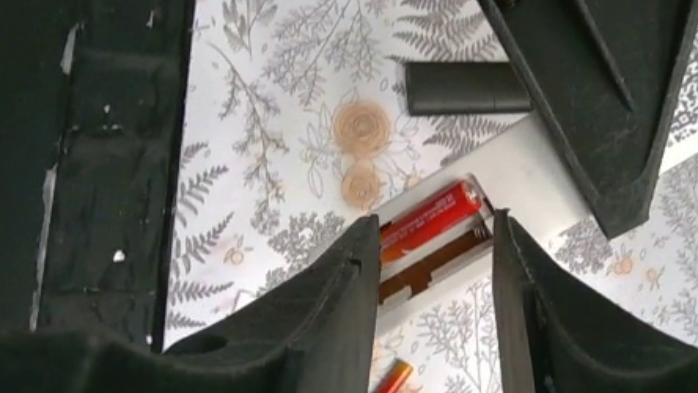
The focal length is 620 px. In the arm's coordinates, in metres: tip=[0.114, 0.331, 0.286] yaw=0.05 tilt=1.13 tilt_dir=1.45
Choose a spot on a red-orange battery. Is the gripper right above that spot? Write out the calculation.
Red-orange battery: pixel (458, 203)
Going straight down, the gripper lands at: (395, 239)
Offset right in the picture ≈ 0.016 m
Offset up in the picture ≈ 0.010 m
Picture right, in the arm's axes = (cos(yaw), sin(yaw)) = (cos(0.05), sin(0.05)) = (0.999, 0.050)
Picture up, in the arm's axes = (-sin(yaw), cos(yaw)) = (-0.050, 0.999)
Move = offset right × picture right + offset up × picture up = 0.016 × (0.999, 0.050) + 0.010 × (-0.050, 0.999) = (0.015, 0.011) m
New position = tip + move = (0.114, 0.331) + (0.015, 0.011) = (0.129, 0.342) m
Length of the move = √(0.015² + 0.011²) = 0.019 m
Lined up (within 0.02 m)? 0.019 < 0.02, so yes
